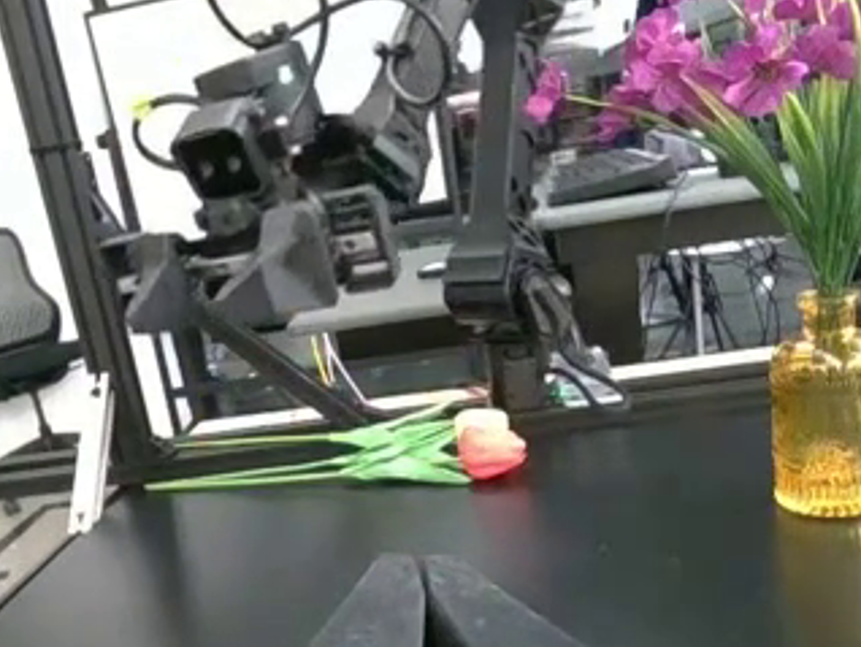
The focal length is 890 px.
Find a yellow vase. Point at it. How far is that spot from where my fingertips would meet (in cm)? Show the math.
Where the fingertips would meet: pixel (436, 596), depth ≈ 10.9 cm
Yellow vase: pixel (835, 361), depth ≈ 49.8 cm
Ahead = object depth - fingertip depth = 49.8 - 10.9 = 38.9 cm
Right of the fingertips ≈ 26.4 cm
Down from the fingertips ≈ -6.7 cm
Straight-line distance = √(ahead² + right² + down²) = √(38.9² + 26.4² + (-6.7)²) = 47.5 cm
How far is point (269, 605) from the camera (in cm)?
54.9
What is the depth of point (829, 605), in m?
0.439
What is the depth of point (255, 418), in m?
0.924
